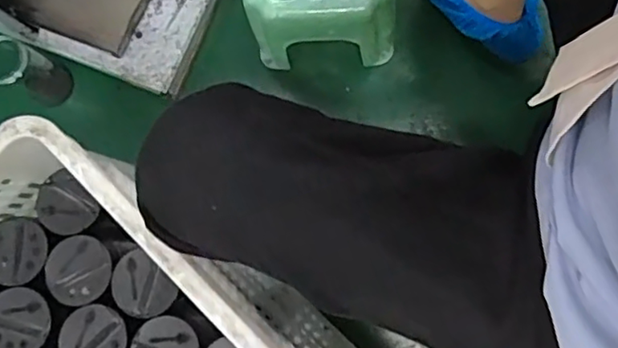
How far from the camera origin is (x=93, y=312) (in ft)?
1.908

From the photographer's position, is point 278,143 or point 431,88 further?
point 431,88

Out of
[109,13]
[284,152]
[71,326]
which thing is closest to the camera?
[284,152]

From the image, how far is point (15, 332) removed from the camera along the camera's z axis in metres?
0.583

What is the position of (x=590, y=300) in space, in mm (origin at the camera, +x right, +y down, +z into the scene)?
(190, 85, 413)

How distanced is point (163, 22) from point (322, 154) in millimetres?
531

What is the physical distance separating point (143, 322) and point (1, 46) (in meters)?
0.427

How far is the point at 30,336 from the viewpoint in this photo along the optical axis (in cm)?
58.2

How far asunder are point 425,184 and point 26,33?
63.6 centimetres

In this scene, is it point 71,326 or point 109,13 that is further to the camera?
point 109,13

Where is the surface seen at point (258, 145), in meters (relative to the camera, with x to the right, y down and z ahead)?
(-0.032, -0.020, 0.404)

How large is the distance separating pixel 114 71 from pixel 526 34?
0.568m

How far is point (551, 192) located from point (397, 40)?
0.486m

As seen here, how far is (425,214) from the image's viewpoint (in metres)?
0.459

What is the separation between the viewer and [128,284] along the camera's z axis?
0.580 meters

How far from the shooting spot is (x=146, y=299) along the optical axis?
57.7 cm

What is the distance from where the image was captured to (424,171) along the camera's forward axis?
1.554 ft

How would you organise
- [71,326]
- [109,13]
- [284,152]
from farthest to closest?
[109,13] > [71,326] > [284,152]

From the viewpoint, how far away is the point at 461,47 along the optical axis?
2.938 ft

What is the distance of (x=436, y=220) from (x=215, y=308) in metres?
0.189

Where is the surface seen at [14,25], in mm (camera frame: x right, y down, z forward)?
(-385, -197, 820)

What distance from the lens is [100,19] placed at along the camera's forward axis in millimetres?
868

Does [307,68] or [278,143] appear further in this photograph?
[307,68]
